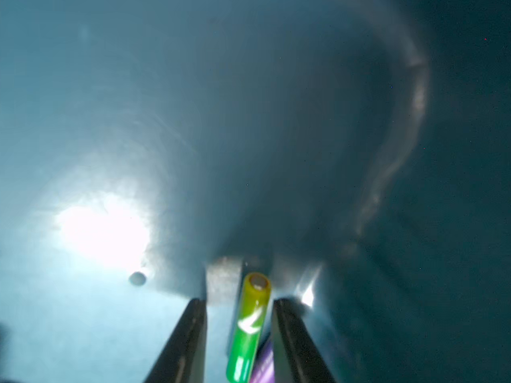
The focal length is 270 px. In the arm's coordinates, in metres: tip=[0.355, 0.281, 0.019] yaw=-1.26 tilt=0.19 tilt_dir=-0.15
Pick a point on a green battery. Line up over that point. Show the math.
Green battery: at (247, 331)
Spot straight below the gripper: (232, 306)
Offset right in the picture ≈ 0.005 m
Offset up in the picture ≈ -0.007 m
Picture right, in the arm's axes = (cos(yaw), sin(yaw)) = (cos(-1.26), sin(-1.26)) = (0.306, -0.952)
Picture up, in the arm's axes = (-sin(yaw), cos(yaw)) = (0.952, 0.306)
Move = offset right × picture right + offset up × picture up = 0.005 × (0.306, -0.952) + (-0.007) × (0.952, 0.306) = (-0.005, -0.007) m
Goal = tip + move = (0.355, 0.281) + (-0.005, -0.007) = (0.350, 0.274) m
Distance to move = √((-0.005)² + (-0.007)²) = 0.009 m
Lined up before moving (within 0.02 m)? 0.009 < 0.02, so yes
